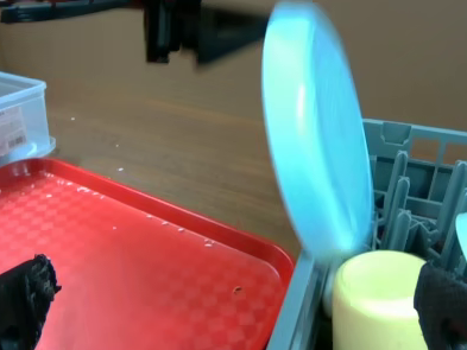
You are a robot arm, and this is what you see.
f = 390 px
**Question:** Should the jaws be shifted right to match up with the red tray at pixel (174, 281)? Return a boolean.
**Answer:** false

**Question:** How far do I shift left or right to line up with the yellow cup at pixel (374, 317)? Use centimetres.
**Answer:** 6.9 cm right

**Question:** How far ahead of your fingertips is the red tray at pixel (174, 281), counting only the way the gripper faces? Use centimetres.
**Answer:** 18.4 cm

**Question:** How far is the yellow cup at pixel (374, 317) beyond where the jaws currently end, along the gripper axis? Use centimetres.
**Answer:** 6.3 cm

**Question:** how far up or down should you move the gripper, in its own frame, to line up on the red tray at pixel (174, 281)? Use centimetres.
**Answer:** 18.4 cm down

